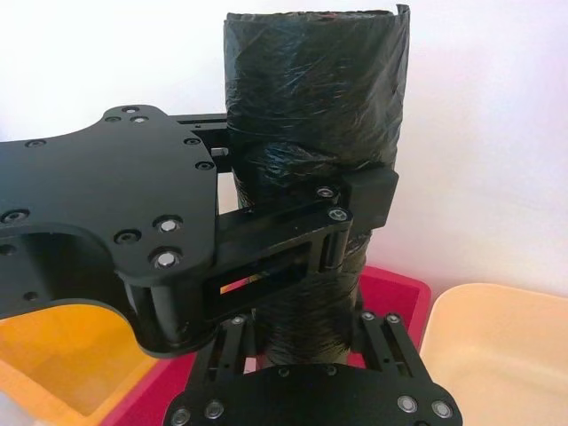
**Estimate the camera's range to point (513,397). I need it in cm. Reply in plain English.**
Close to 29.9 cm.

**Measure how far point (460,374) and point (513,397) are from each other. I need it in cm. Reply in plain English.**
I get 4.2 cm.

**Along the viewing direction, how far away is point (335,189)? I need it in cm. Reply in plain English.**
10.5 cm from the camera.

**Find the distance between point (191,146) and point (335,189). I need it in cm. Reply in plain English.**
They're about 4.4 cm apart.

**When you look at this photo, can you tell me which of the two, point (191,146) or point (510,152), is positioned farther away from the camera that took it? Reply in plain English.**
It's point (510,152).

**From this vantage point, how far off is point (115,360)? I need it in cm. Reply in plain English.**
It's roughly 36.1 cm from the lens.

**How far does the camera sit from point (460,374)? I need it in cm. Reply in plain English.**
Depth: 32.1 cm.

